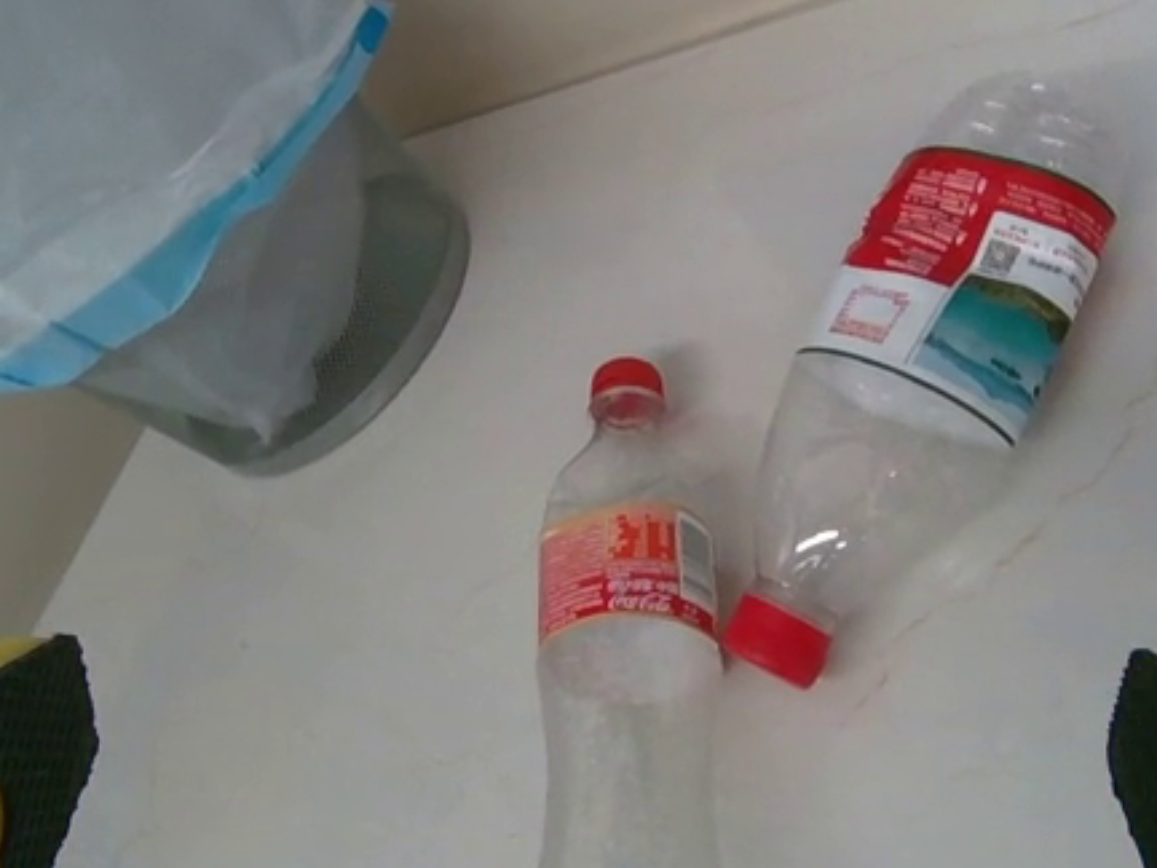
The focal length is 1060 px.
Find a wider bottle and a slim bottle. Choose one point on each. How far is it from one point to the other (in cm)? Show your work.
Wider bottle: at (946, 309), depth ≈ 34.0 cm
Slim bottle: at (620, 754), depth ≈ 31.5 cm
Difference across the image ≈ 17.1 cm
Depth difference = 34.0 − 31.5 = 2.5 cm
Straight-line distance = √(difference across the image² + depth difference²) = √(17.1² + 2.5²) = 17.3 cm
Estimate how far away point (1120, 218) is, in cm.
37.6
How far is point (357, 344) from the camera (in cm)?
57.0
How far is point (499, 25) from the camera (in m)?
0.677
